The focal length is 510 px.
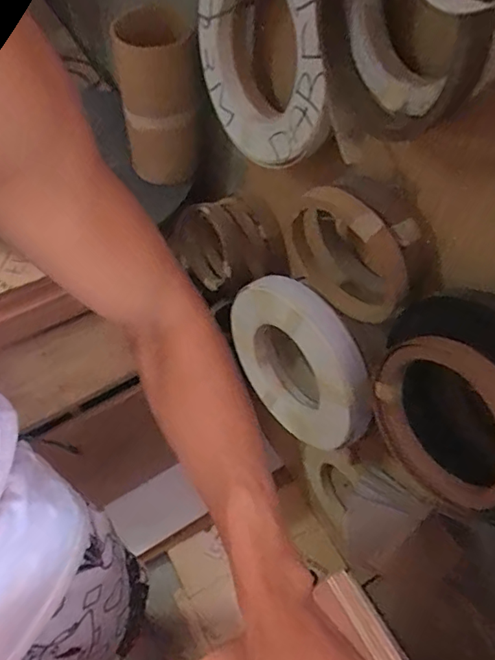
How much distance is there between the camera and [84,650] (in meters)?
0.545

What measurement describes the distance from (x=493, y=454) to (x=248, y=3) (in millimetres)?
634

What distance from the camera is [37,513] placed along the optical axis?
42.9cm

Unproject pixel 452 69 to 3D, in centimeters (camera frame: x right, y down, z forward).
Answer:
(17.1, -21.8, 43.9)

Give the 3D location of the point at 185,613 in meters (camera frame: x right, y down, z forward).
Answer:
(-0.148, 0.669, 1.175)

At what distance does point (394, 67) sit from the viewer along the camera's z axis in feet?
1.547

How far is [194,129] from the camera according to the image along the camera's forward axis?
93.1 centimetres

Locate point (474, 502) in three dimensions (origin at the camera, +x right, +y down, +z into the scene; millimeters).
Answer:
(221, 169, 507)

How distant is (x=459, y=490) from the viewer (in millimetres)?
519

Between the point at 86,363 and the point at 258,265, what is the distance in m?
0.359

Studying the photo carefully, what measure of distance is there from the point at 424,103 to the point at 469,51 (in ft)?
0.198

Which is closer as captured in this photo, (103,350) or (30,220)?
(30,220)

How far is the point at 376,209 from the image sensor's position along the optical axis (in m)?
0.557

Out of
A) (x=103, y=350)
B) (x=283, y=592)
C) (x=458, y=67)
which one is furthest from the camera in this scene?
(x=103, y=350)

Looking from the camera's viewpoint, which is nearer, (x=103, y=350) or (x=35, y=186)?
(x=35, y=186)

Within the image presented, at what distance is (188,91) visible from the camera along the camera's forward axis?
34.73 inches

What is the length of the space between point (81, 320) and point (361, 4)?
2.171 feet

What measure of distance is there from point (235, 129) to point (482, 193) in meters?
0.335

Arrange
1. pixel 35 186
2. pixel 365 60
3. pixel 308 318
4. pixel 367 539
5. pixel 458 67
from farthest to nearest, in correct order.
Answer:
pixel 367 539
pixel 308 318
pixel 365 60
pixel 458 67
pixel 35 186

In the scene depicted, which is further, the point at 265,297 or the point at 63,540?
the point at 265,297

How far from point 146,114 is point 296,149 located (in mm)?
459

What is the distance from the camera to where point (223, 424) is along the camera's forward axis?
38.5cm

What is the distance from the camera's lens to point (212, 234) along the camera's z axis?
2.873 feet
